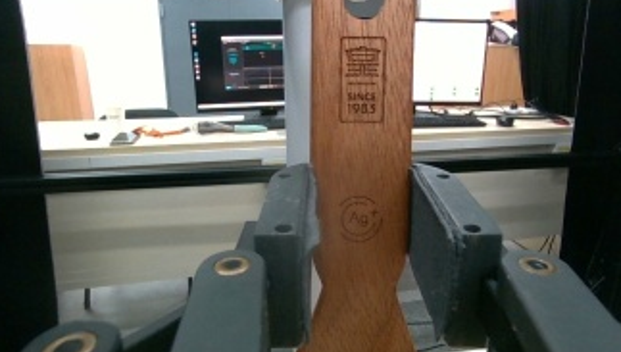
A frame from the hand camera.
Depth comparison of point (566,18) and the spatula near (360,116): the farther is point (566,18).
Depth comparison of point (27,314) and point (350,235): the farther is point (27,314).
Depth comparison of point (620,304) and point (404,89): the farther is point (620,304).
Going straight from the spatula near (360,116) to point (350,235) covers 0.03 metres.
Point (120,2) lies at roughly 3.77 metres from the camera.
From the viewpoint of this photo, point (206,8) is 3.76 metres away.
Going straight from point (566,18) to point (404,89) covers 2.31 metres.
